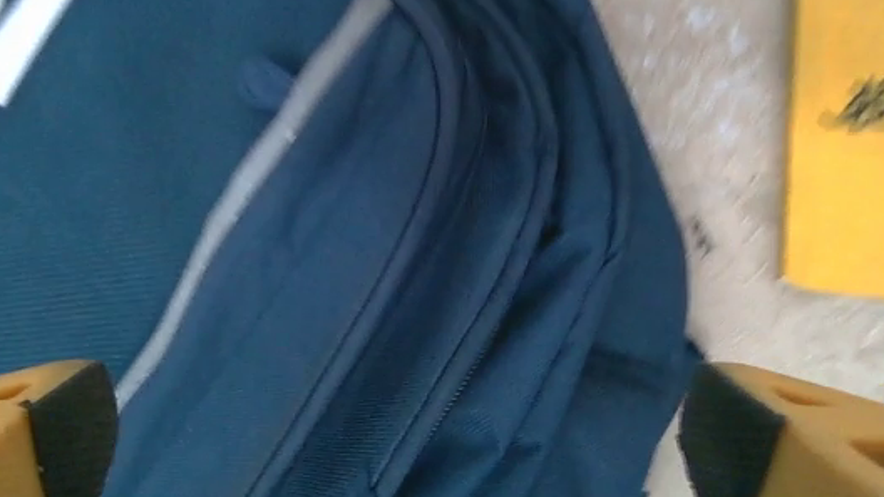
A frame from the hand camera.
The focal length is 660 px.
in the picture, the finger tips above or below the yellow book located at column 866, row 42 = below
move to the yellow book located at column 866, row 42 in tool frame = right: 14.0 centimetres, up: 1.4 centimetres and forward: 12.4 centimetres
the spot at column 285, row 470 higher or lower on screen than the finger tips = lower
